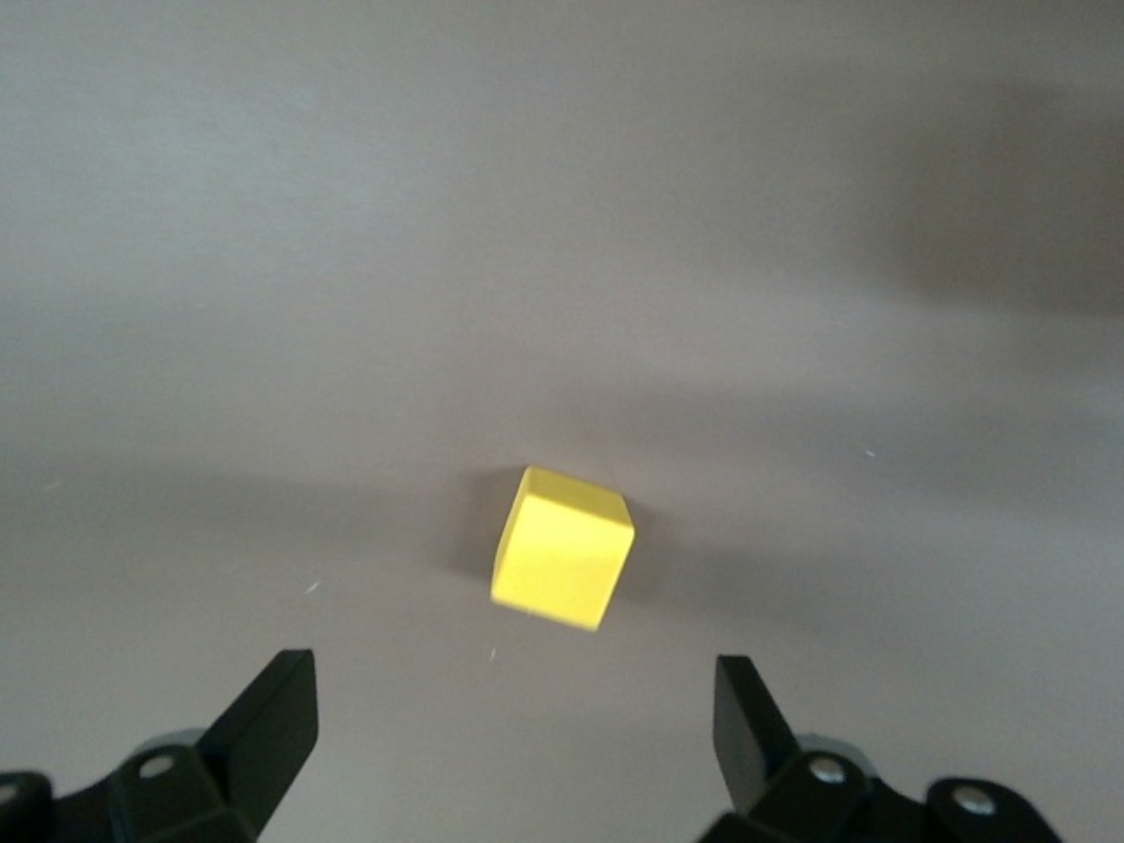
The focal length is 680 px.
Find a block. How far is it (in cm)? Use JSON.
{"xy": [562, 548], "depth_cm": 29.0}
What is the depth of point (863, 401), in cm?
33.0
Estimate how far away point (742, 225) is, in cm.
30.9
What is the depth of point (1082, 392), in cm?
33.4
